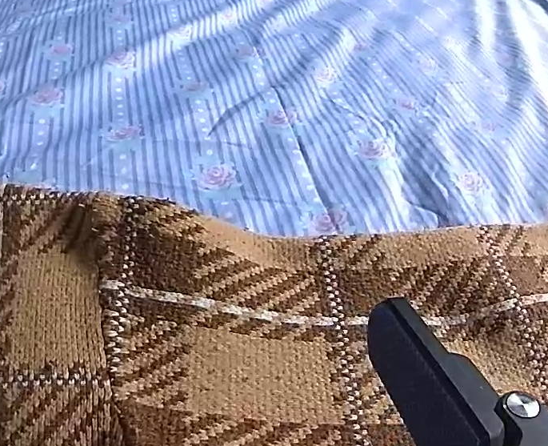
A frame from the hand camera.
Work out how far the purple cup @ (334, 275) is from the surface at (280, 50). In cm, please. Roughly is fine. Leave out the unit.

not in view

Which of the surface at (530, 189) or the surface at (211, 367) is the shorter distance from the camera?

surface at (211, 367)

Find the blue striped floral sheet and give the pixel.

(210, 34)

